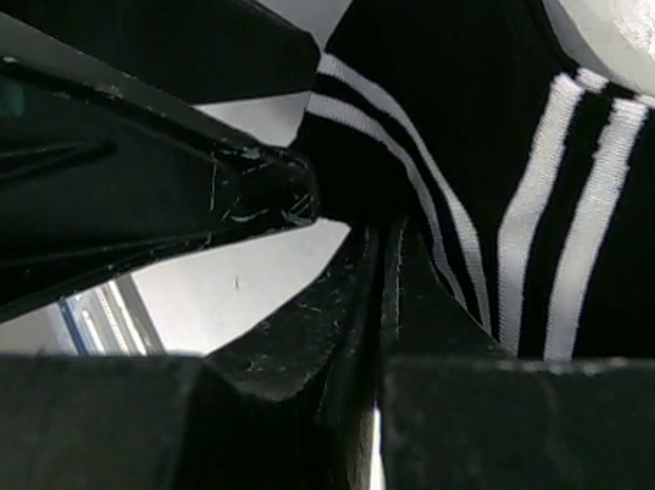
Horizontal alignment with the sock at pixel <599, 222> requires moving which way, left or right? Right
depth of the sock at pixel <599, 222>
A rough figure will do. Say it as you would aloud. Eleven centimetres
